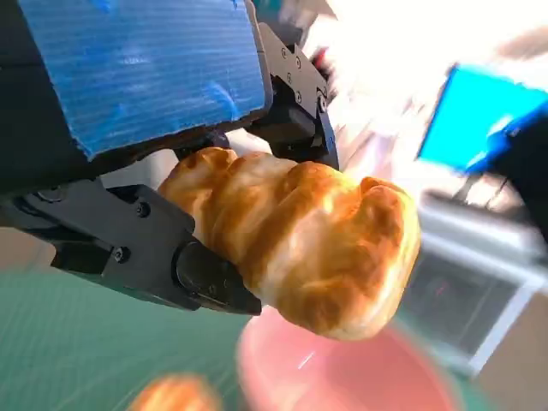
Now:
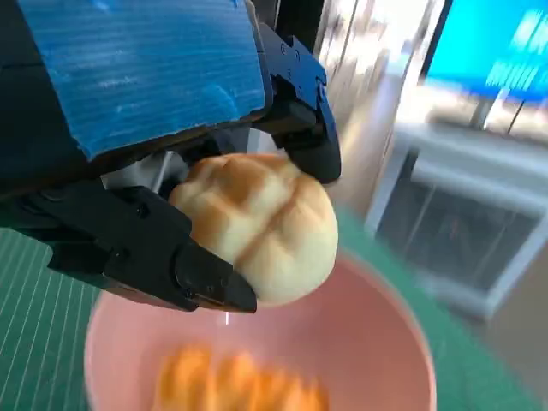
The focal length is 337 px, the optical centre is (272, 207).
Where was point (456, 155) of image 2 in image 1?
[445, 226]
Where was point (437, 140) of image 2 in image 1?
[428, 211]
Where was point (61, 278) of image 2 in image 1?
[153, 324]
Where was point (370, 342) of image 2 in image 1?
[402, 384]
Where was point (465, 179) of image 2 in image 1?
[452, 247]
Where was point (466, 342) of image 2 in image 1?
[463, 392]
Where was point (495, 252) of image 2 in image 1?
[478, 314]
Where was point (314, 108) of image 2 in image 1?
on the gripper
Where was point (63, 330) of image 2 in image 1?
[166, 367]
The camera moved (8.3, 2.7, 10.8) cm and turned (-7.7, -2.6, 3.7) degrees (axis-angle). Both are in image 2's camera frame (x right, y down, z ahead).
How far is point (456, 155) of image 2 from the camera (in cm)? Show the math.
In image 1: (445, 226)
Lens distortion: small
With the camera's turn undone = (445, 226) rotated by (7.7, 2.6, -3.7) degrees = (465, 169)
Shift in y = 169 - 155 = 14 px
Pixels from centre = 169 - 207 = -38 px
Depth = (focal length * move down - pixels from centre * move ahead) / shift = (337 * 2.7 - (-38) * 10.8) / 14 = (909.9 - (-410.4)) / 14 = 1320.3 / 14 = 94.3 cm
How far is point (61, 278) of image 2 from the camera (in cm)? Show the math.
In image 1: (153, 324)
Lens distortion: small
With the camera's turn undone = (153, 324) rotated by (7.7, 2.6, -3.7) degrees = (180, 280)
Shift in x = 180 - 61 = 119 px
Pixels from centre = 180 - 272 = -92 px
Depth = (focal length * move right - pixels from centre * move ahead) / shift = (337 * 8.3 - (-92) * 10.8) / 119 = (2797.1 - (-993.6)) / 119 = 3790.7 / 119 = 31.9 cm
